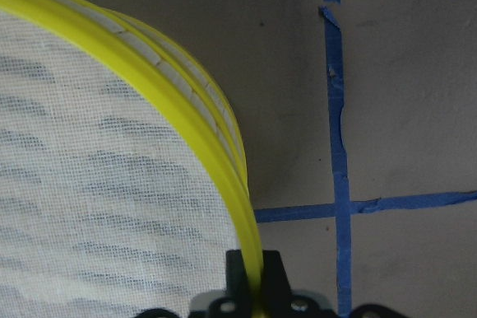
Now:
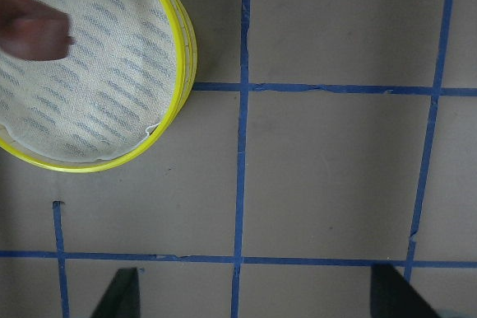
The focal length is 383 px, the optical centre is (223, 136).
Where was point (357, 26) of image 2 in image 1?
out of view
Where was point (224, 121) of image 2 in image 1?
[311, 267]
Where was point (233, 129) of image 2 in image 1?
[328, 279]
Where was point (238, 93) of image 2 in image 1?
[331, 220]
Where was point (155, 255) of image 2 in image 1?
out of view
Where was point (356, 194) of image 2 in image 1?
out of view
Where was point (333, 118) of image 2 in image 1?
out of view
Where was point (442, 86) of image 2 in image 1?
out of view
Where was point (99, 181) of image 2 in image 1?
out of view
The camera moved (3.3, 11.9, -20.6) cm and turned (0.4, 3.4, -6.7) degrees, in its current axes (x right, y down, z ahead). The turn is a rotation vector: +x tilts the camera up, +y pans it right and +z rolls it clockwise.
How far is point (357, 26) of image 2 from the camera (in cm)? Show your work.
Same point in image 1: out of view, so can't triangulate
Depth by eye ~ 45.0 cm
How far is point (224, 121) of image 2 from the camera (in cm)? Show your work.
Same point in image 1: (311, 267)
Lens distortion: small
With the camera's turn undone = (311, 267) rotated by (-0.4, -3.4, 6.7) degrees = (272, 277)
Shift in y = 277 - 121 = 156 px
Pixels from centre = 277 - 136 = 141 px
Depth = (focal length * move down - pixels from centre * move ahead) / shift = (383 * 11.9 - 141 * (-20.6)) / 156 = (4557.7 - (-2904.6)) / 156 = 7462.3 / 156 = 47.8 cm
